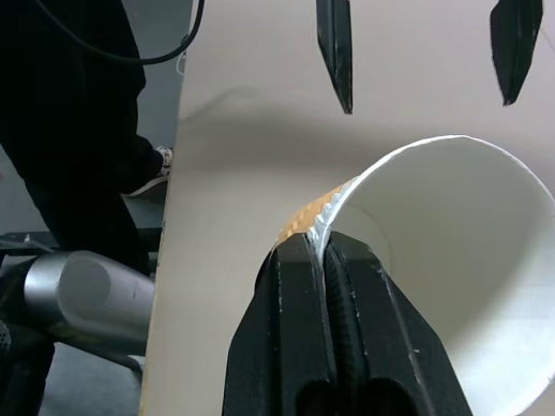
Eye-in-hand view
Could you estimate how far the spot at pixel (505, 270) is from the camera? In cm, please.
12 cm
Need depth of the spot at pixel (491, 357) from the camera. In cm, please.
11 cm
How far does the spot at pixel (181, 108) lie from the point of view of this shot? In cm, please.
40 cm
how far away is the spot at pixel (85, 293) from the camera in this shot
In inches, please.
17 in
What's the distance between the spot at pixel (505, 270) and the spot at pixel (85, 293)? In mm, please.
424 mm
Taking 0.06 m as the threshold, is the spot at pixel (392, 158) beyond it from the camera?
yep
